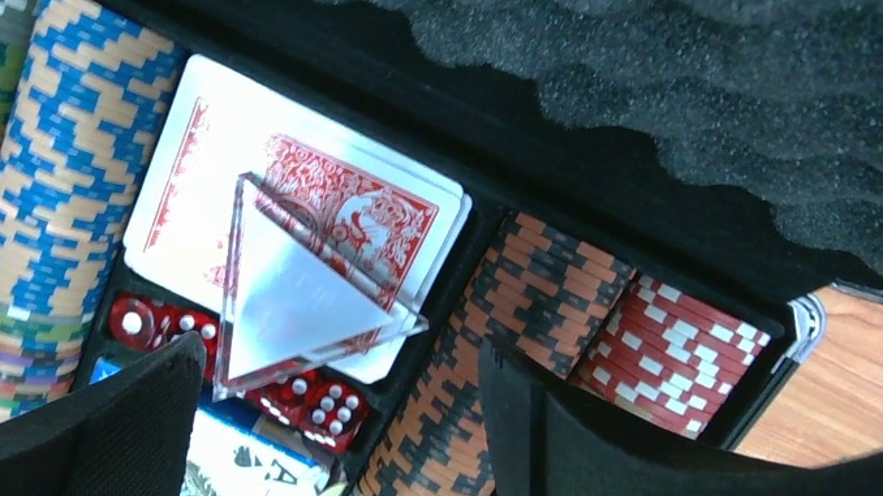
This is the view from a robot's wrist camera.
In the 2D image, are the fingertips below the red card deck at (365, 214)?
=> Yes.
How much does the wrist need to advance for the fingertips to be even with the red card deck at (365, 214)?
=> I'd say 4cm.
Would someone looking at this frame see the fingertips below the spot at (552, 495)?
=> No.
